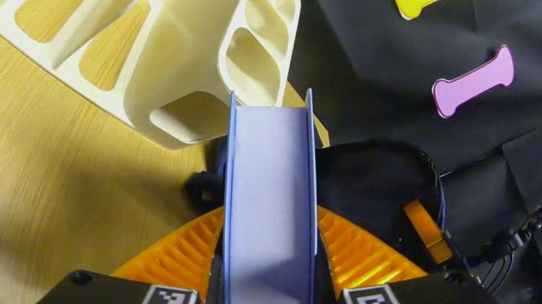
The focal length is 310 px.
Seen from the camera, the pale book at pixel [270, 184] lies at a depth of 12 cm.
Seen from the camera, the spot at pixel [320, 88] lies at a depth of 77 cm.
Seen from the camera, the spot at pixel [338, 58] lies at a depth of 69 cm.
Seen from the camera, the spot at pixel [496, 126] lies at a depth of 79 cm.
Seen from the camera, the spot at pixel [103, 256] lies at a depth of 22 cm.
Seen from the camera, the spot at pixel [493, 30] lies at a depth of 59 cm.
